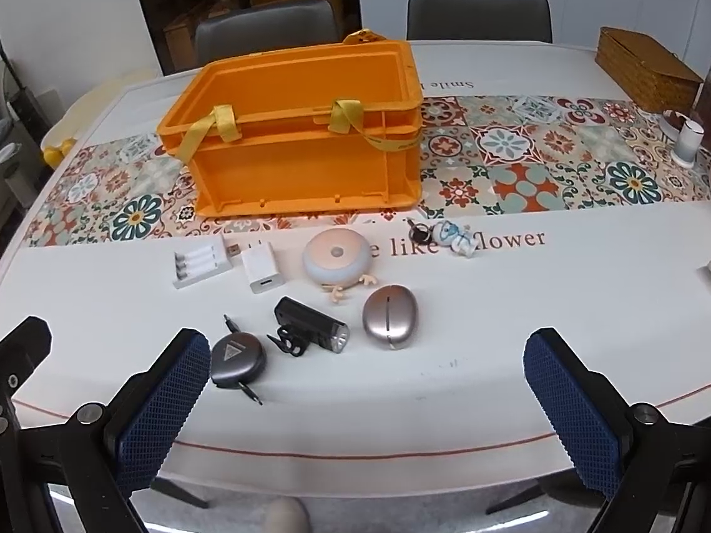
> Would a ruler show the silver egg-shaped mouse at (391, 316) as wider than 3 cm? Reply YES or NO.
YES
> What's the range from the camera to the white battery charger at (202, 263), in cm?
42.6 cm
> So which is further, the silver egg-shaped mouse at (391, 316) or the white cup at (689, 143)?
the white cup
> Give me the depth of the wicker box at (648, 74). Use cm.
56.2 cm
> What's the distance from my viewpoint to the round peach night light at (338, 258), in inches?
15.1 in
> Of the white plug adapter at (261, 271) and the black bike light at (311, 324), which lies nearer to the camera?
the black bike light
